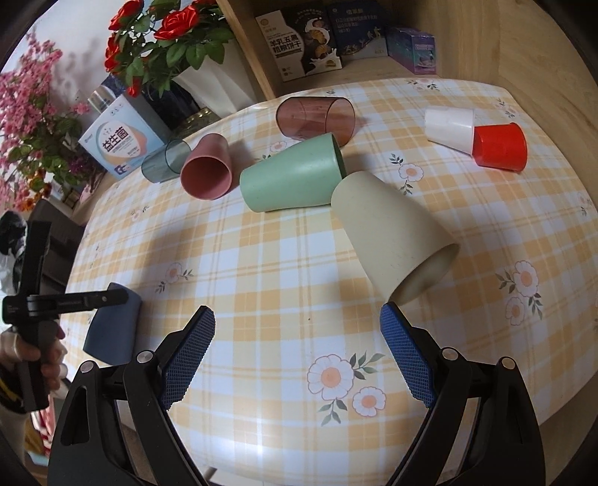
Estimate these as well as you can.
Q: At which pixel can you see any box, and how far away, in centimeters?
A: (119, 145), 49 cm
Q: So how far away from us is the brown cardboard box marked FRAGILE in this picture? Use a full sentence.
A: No brown cardboard box marked FRAGILE in view, so I can't say.
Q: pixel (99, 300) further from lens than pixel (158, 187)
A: No.
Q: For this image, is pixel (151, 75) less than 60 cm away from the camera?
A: Yes.
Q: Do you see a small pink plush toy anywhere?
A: No.
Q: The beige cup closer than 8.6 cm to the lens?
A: No.
